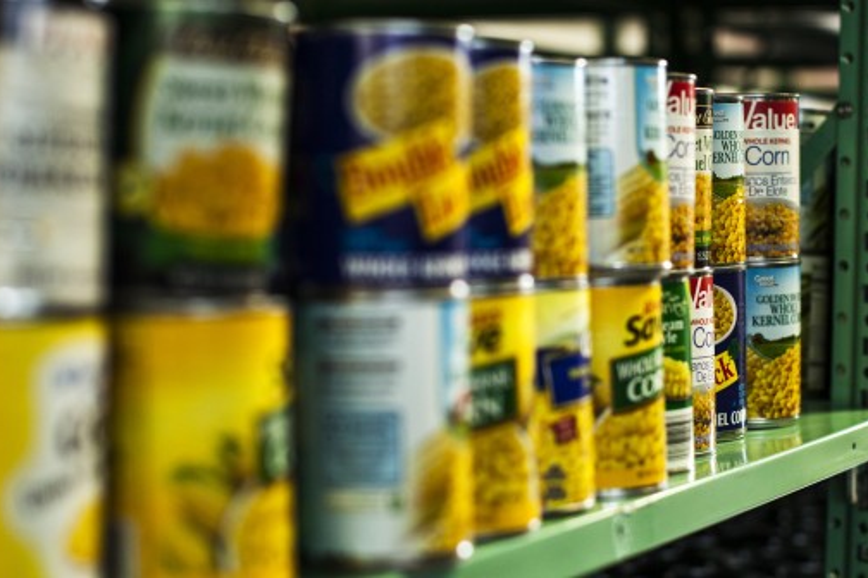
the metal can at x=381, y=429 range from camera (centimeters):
85.5
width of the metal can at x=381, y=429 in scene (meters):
0.066
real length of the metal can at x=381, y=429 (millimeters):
110
